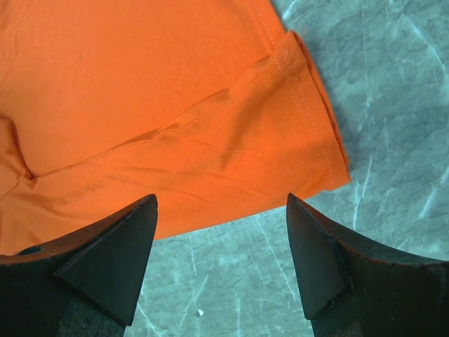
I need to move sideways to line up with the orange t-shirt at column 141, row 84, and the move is 80 millimeters to the left.
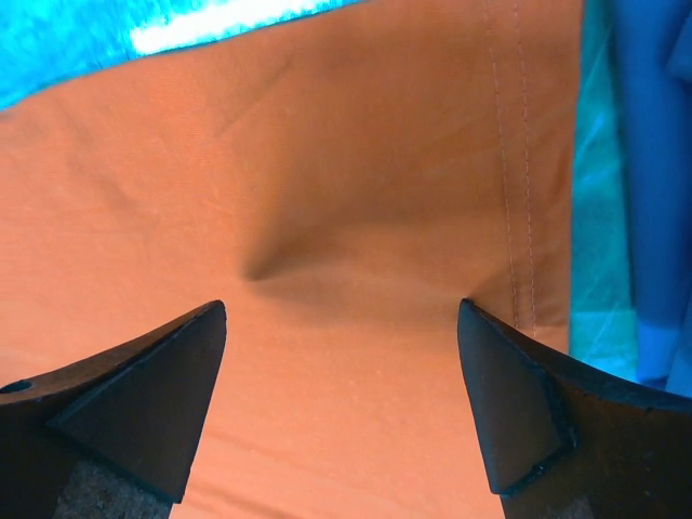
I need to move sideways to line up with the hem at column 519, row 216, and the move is 53 millimeters to the right.
